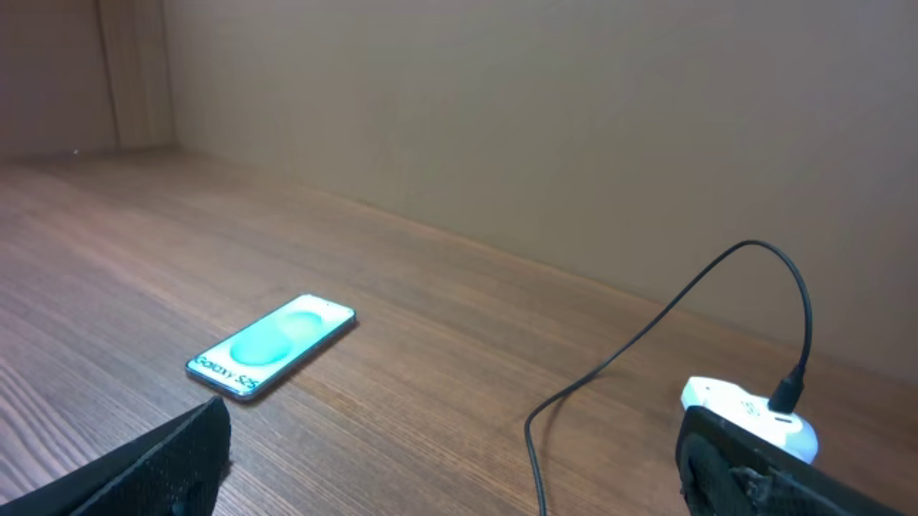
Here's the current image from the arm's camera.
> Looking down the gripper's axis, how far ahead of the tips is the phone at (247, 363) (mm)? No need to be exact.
228 mm in the pointing direction.
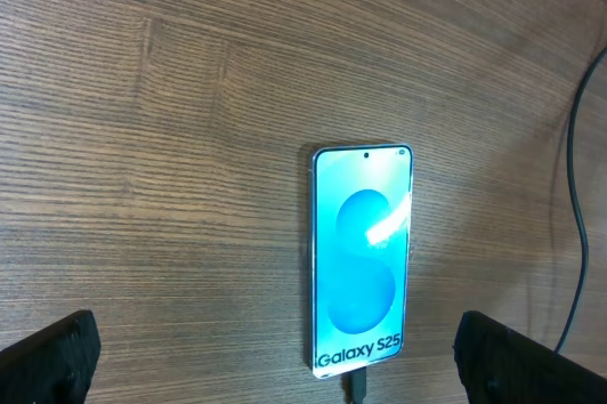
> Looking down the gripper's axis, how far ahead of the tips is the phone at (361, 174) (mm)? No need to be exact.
131 mm in the pointing direction.
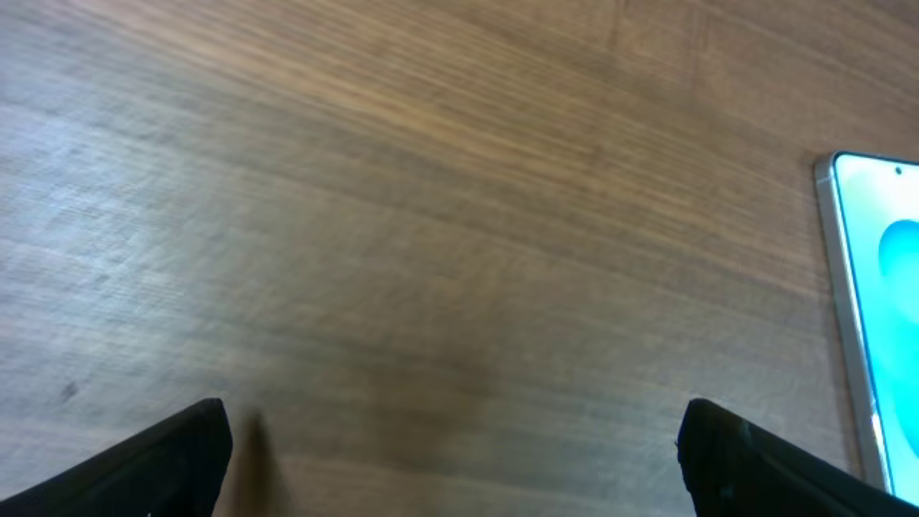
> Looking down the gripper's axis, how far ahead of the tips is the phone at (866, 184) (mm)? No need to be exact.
103 mm in the pointing direction.
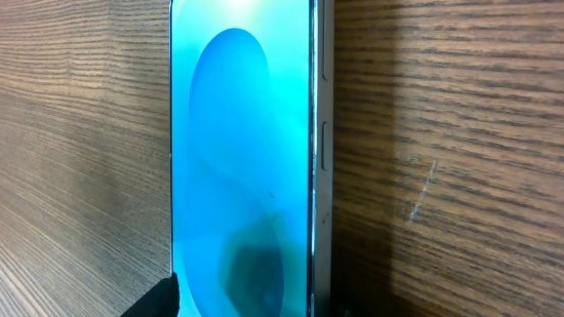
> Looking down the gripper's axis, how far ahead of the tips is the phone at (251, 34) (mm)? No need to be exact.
24 mm in the pointing direction.
